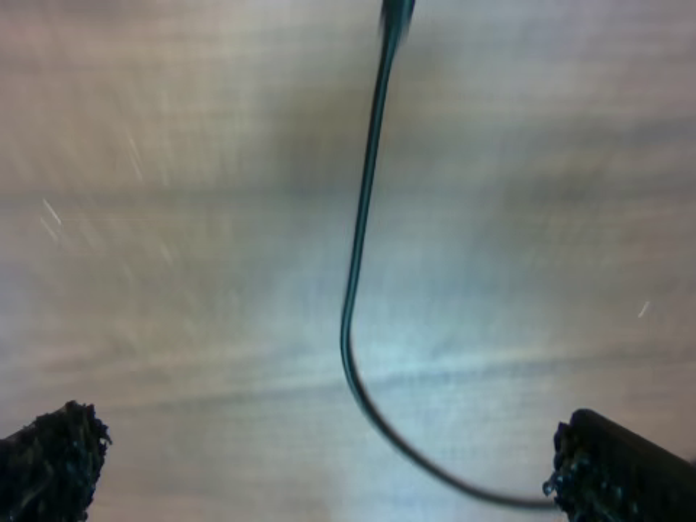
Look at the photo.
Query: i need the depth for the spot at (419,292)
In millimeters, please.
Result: Approximately 229 mm
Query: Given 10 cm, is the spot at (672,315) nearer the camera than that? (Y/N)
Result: N
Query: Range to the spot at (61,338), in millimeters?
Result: Approximately 263 mm
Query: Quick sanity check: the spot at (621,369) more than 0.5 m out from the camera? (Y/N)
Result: N
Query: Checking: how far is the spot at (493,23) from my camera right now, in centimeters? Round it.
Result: Approximately 18 cm
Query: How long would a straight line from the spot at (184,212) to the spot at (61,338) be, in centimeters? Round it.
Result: Approximately 12 cm
